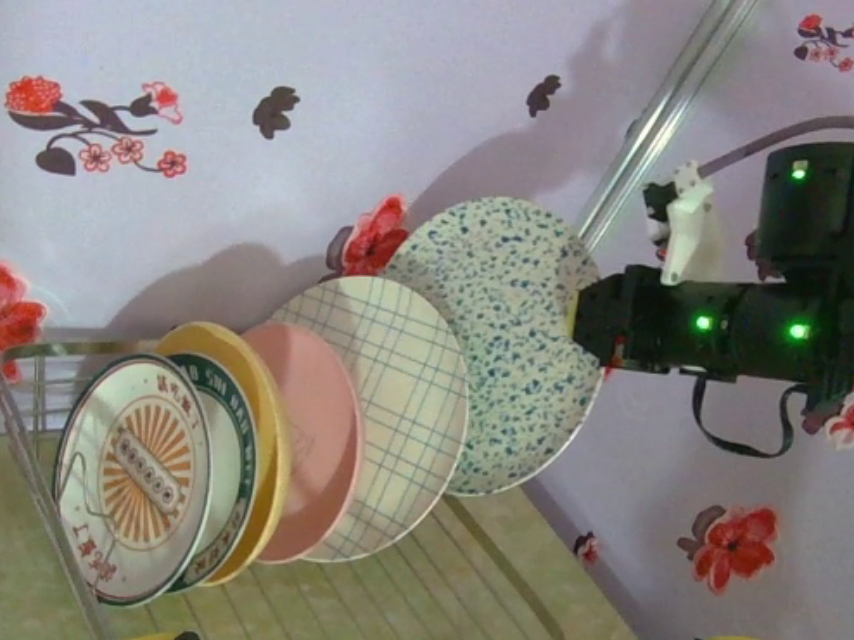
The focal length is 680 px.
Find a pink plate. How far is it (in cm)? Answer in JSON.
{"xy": [306, 367], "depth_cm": 55.1}
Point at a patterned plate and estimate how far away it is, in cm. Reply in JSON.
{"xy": [133, 466], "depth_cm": 49.8}
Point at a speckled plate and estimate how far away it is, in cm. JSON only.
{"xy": [498, 263], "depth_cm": 56.9}
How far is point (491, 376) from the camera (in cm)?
56.1
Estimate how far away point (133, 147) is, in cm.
48.2
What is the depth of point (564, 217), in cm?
79.8
